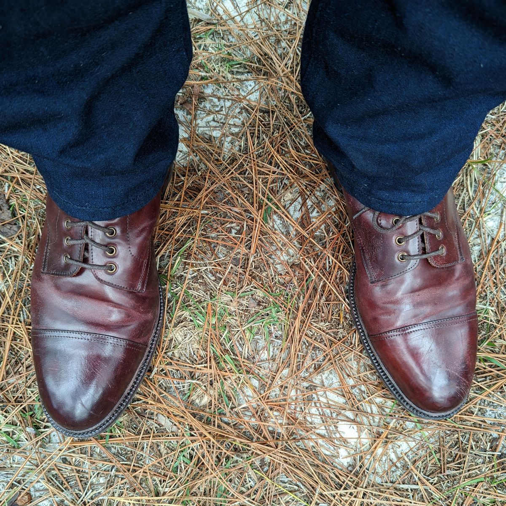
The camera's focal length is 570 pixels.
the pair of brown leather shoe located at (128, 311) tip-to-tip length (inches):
14.4
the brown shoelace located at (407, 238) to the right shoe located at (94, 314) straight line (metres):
0.264
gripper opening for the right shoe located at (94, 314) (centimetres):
10.7
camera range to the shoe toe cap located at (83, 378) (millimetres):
466
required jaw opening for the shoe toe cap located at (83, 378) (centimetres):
9.2
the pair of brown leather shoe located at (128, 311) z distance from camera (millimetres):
479
